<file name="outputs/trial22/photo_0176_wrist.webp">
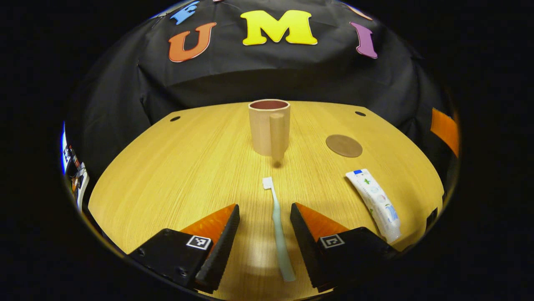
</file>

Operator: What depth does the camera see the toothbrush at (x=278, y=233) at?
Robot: about 122 millimeters
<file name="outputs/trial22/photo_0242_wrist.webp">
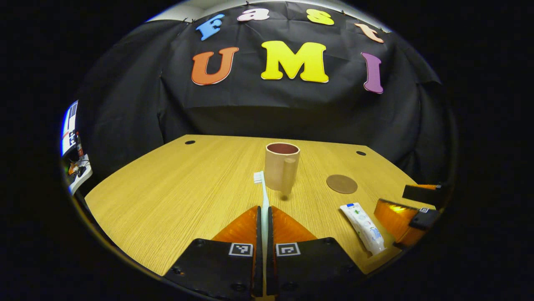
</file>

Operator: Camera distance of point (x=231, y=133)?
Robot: about 688 millimeters
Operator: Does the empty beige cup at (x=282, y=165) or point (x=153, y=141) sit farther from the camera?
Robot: point (x=153, y=141)
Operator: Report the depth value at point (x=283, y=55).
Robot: about 488 millimeters
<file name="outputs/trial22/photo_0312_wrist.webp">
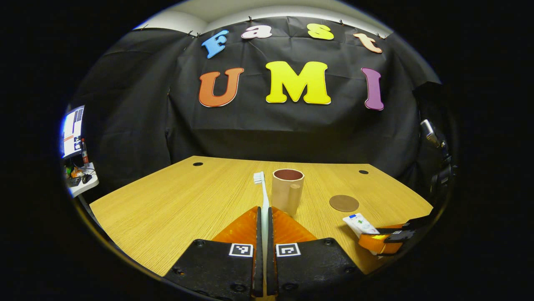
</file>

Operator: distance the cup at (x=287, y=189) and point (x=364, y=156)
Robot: about 642 millimeters
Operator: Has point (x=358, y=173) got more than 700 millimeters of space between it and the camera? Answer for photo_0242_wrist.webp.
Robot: no
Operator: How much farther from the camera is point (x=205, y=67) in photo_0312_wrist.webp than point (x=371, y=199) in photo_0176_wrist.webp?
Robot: 517 millimeters
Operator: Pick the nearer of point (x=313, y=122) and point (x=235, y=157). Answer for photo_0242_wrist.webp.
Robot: point (x=235, y=157)
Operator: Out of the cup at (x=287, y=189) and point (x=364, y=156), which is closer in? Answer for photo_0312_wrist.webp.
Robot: the cup at (x=287, y=189)
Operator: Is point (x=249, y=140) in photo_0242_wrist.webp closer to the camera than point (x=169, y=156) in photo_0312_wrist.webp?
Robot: yes
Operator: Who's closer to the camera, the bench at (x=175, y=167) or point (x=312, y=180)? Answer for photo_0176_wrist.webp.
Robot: point (x=312, y=180)
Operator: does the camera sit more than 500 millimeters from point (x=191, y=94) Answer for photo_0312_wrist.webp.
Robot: yes
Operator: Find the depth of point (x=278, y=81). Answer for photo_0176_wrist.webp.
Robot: about 515 millimeters
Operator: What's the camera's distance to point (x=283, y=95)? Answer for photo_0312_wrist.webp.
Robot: about 621 millimeters
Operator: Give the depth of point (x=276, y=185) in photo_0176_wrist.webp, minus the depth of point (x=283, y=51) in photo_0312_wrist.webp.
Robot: -374 millimeters
